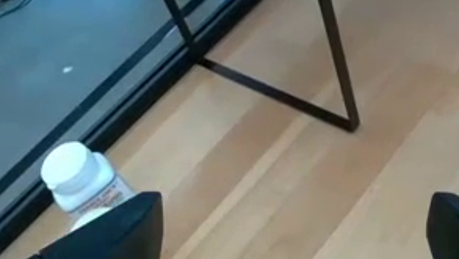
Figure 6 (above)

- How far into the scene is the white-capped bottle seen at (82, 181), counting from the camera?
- 387 millimeters
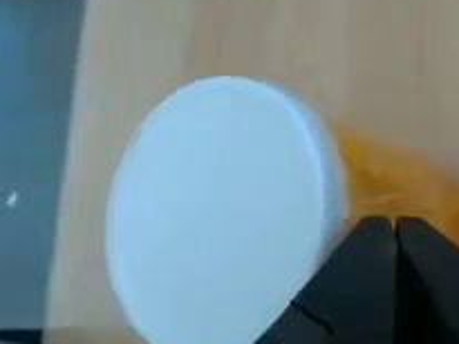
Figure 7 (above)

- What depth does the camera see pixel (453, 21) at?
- 163 millimeters
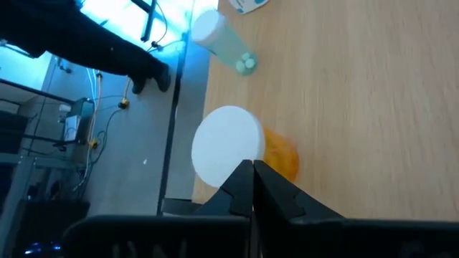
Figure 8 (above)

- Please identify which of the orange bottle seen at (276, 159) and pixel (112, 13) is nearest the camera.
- the orange bottle seen at (276, 159)
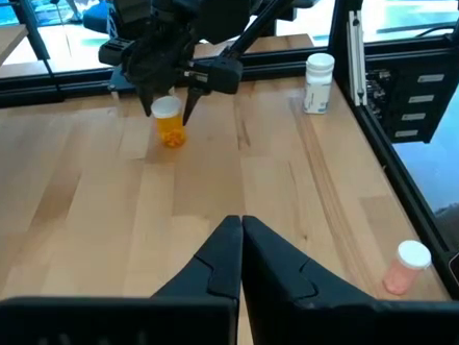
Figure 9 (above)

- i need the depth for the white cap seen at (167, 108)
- 476 millimeters
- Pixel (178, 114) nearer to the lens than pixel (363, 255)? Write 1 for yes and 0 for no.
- 0
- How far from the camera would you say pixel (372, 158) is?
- 481 millimeters
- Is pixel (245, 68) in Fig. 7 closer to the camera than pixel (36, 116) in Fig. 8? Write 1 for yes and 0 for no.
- 1
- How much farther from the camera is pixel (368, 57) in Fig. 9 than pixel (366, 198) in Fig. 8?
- 516 millimeters
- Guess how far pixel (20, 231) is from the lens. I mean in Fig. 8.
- 1955 millimeters
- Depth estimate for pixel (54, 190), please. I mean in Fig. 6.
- 385 millimeters
